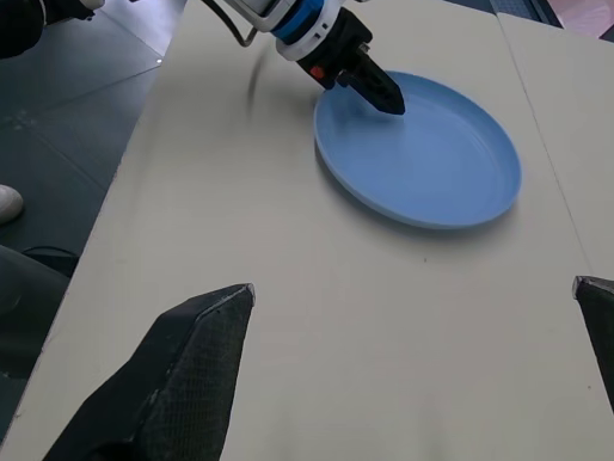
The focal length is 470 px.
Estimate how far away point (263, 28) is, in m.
0.347
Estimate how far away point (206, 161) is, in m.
0.361
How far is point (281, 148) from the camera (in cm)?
38.8
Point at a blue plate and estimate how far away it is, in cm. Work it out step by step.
Location: (437, 166)
Opposite edges: (318, 102), (513, 199)
Span in the image = √((513 - 318)² + (199 - 102)²) = 218 px
Real span ≈ 18.5 cm
Distance from the camera = focal length · real span / span in the image = 470 · 18.5 / 218 = 39.9 cm
